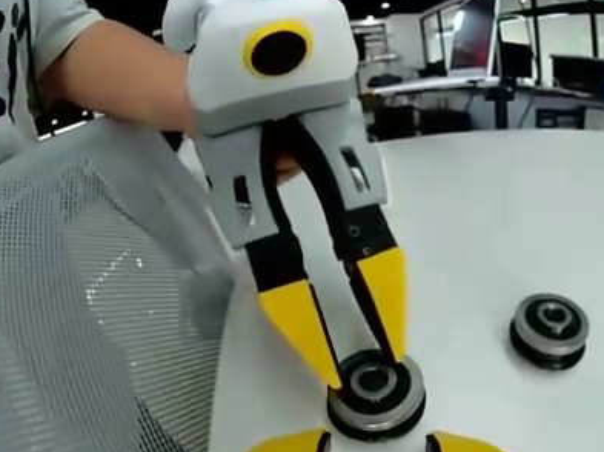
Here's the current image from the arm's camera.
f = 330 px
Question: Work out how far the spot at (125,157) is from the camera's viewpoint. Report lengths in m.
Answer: Looks like 0.253 metres.

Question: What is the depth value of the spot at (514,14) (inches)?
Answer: Roughly 100.8 inches from the viewpoint.

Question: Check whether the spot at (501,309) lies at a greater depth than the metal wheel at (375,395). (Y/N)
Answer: Y

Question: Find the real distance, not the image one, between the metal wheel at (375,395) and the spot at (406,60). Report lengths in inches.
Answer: I'd say 187.6 inches.

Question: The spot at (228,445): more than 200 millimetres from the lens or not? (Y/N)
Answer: N

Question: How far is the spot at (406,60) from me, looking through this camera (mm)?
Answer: It's roughly 3998 millimetres from the lens.

